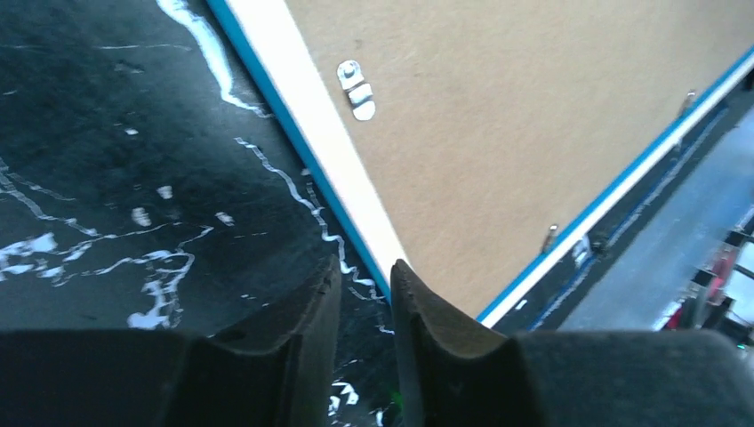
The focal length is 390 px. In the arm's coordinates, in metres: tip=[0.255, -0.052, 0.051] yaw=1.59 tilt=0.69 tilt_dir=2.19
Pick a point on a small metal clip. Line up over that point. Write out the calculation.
Small metal clip: pixel (354, 84)
Going straight down, the gripper lands at: (319, 224)
Offset right in the picture ≈ 0.013 m
Offset up in the picture ≈ 0.061 m
Picture right, in the arm's axes = (cos(yaw), sin(yaw)) = (cos(1.59), sin(1.59)) = (-0.019, 1.000)
Picture up, in the arm's axes = (-sin(yaw), cos(yaw)) = (-1.000, -0.019)
Move = offset right · picture right + offset up · picture up = 0.013 · (-0.019, 1.000) + 0.061 · (-1.000, -0.019) = (-0.061, 0.012) m
New position = tip + move = (0.255, -0.052) + (-0.061, 0.012) = (0.194, -0.040) m
Length of the move = √((-0.061)² + 0.012²) = 0.062 m
Lined up before moving (within 0.02 m)? 0.062 ≥ 0.02, so no
